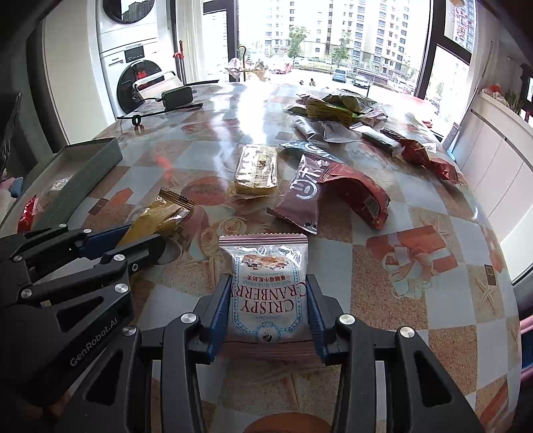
If a sonar at the camera pinged, whose echo would come back first, the white cranberry crisp packet located at (x=268, y=293) or the yellow biscuit pack?
[1] the yellow biscuit pack
[2] the white cranberry crisp packet
2
Suppose I rotate this shot 90° clockwise to make it portrait. Will the gold-wrapped snack bar sit higher or lower in the frame than the yellow biscuit pack?
[1] higher
[2] lower
1
If you ran a tape measure from the lens to each object, which of the white cranberry crisp packet located at (x=268, y=293) or the yellow biscuit pack would give the smaller reading?
[1] the yellow biscuit pack
[2] the white cranberry crisp packet
2
In this photo, which edge of the yellow biscuit pack faces toward the gold-wrapped snack bar: right or left?
[1] right
[2] left
2
